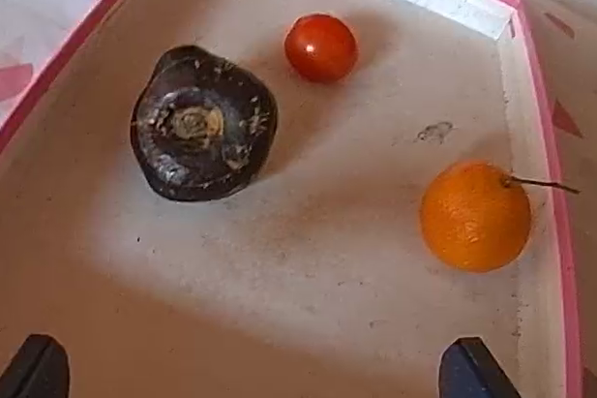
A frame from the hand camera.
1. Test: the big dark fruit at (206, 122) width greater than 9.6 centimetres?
no
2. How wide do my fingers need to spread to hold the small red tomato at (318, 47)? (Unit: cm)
3.0 centimetres
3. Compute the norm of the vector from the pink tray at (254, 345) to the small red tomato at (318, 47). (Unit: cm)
12.3 centimetres
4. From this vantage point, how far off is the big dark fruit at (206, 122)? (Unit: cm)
18.4 centimetres
